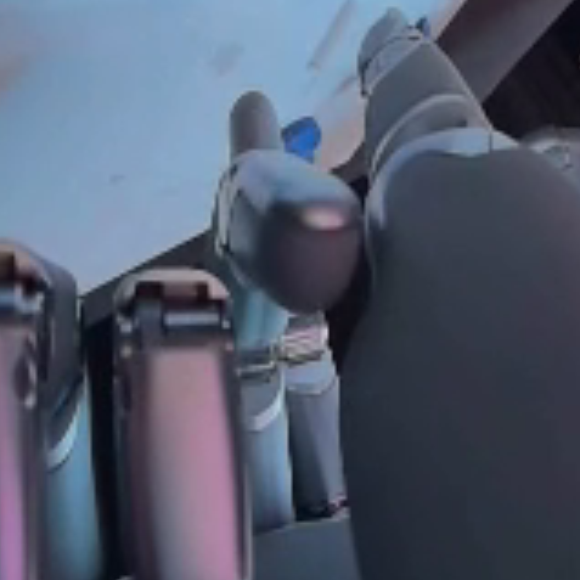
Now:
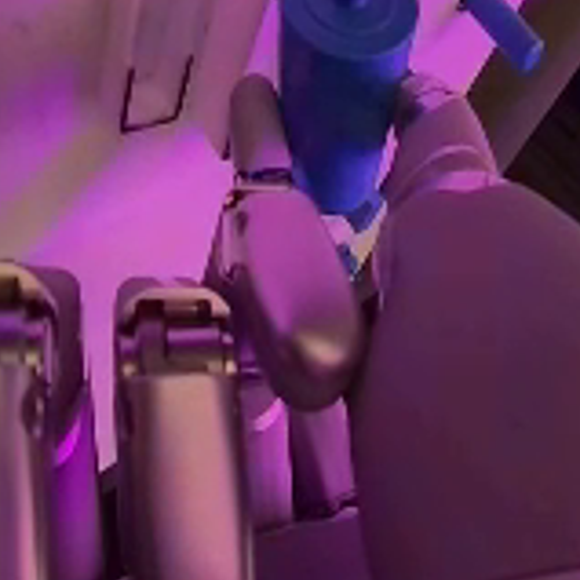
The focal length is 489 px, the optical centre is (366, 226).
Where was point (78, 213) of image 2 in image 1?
out of view
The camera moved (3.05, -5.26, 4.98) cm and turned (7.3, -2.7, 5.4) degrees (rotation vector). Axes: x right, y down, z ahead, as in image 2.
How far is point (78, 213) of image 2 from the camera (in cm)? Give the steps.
Match in image 1: out of view, so can't triangulate
Depth ≈ 14.1 cm
